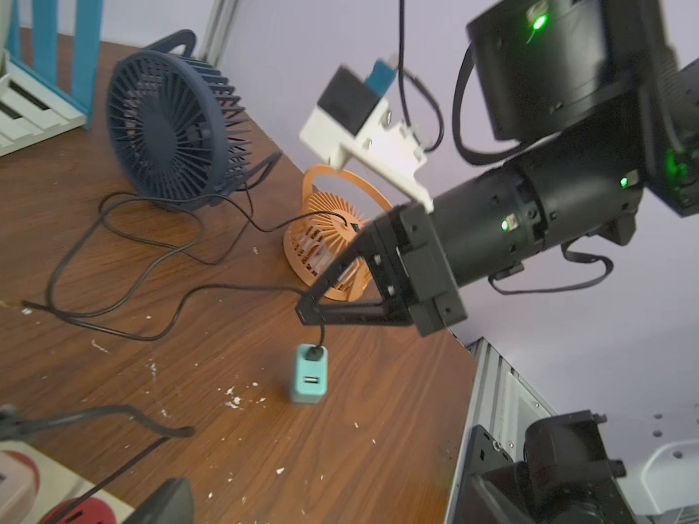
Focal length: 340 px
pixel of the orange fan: column 324, row 239
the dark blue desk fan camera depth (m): 0.317
